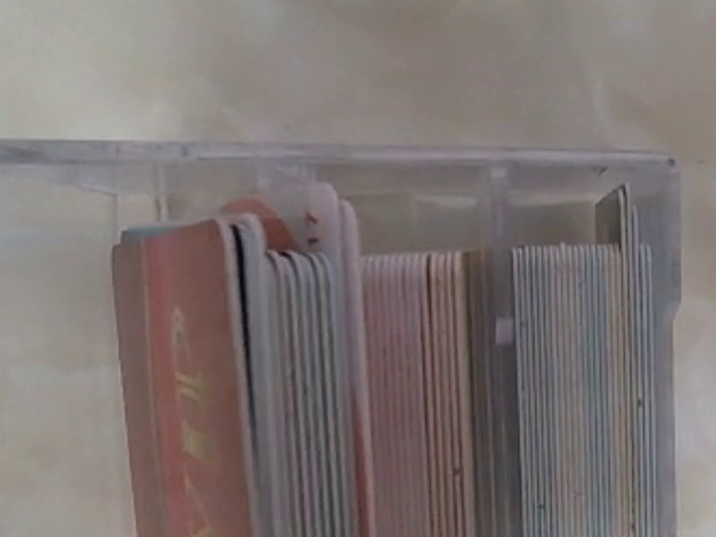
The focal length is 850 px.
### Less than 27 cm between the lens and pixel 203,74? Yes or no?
Yes

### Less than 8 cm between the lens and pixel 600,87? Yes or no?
No

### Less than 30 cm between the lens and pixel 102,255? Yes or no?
Yes

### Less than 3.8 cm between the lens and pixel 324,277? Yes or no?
No

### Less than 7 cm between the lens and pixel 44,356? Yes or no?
No

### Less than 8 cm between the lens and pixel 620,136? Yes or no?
No

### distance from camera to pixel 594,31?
17.6 cm

